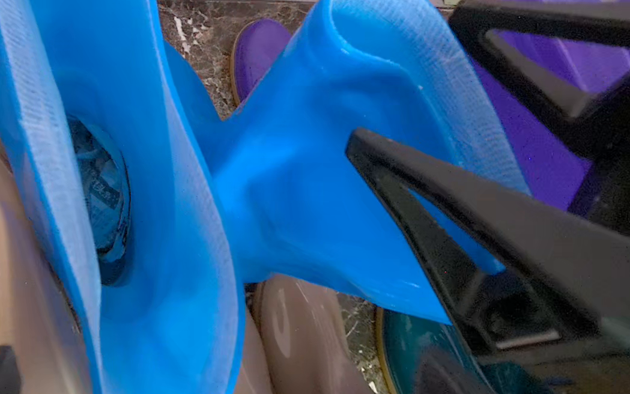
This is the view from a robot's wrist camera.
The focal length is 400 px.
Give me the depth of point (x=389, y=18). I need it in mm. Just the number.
164
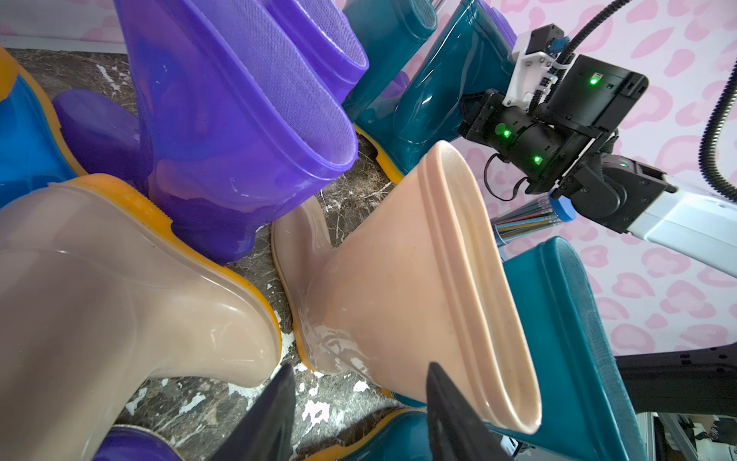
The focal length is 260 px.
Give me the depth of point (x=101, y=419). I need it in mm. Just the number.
144
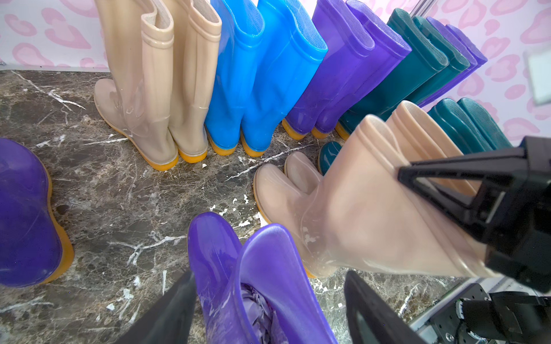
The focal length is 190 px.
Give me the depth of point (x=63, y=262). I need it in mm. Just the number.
274
